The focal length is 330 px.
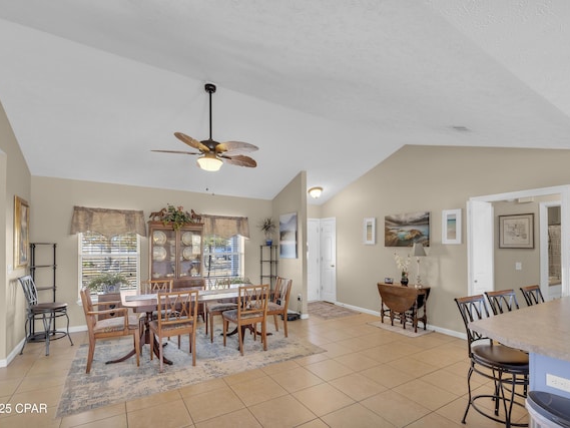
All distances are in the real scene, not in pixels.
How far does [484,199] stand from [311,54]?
350 centimetres

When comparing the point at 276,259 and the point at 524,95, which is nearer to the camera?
the point at 524,95

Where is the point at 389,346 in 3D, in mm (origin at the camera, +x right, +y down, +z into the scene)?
(1352, 1711, 4168)

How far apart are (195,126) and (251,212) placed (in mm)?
2730

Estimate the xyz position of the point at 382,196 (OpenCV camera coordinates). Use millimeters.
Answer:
(1737, -303, 5742)

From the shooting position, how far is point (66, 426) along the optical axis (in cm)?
248

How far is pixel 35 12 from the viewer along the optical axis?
216 centimetres

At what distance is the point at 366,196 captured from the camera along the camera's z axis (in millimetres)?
6077

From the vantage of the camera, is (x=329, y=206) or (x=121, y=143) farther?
(x=329, y=206)

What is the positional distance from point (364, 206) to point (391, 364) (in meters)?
3.13

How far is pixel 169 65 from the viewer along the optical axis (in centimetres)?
275

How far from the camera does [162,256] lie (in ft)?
17.9

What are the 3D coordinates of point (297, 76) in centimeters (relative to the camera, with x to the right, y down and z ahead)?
(9, -98, 233)

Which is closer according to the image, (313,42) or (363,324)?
(313,42)

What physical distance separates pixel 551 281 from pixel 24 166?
7697 millimetres

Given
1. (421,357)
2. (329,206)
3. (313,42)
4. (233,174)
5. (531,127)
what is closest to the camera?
(313,42)

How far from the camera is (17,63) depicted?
300 cm

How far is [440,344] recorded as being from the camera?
166 inches

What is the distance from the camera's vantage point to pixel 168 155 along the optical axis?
4805 millimetres

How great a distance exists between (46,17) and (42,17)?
0.04 metres

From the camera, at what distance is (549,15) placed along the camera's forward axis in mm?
1149

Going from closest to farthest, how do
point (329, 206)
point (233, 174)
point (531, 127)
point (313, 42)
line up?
point (313, 42), point (531, 127), point (233, 174), point (329, 206)

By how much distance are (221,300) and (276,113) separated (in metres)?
2.46
